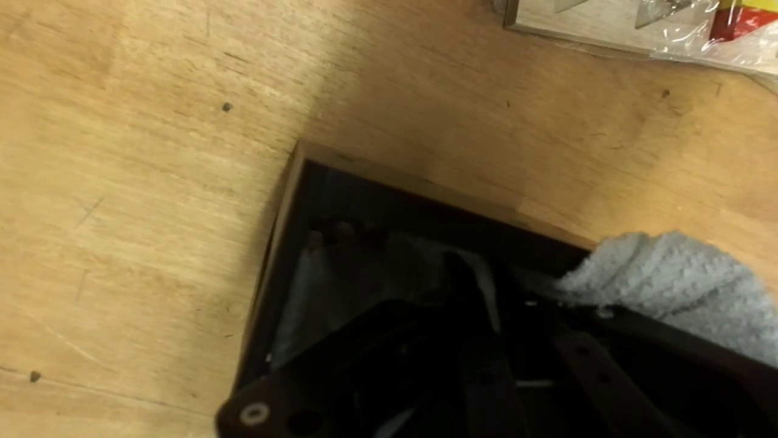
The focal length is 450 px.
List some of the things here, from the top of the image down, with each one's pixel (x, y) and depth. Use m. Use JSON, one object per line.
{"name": "wooden tray", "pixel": [609, 24], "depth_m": 0.234}
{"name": "clear plastic package", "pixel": [742, 34], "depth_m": 0.238}

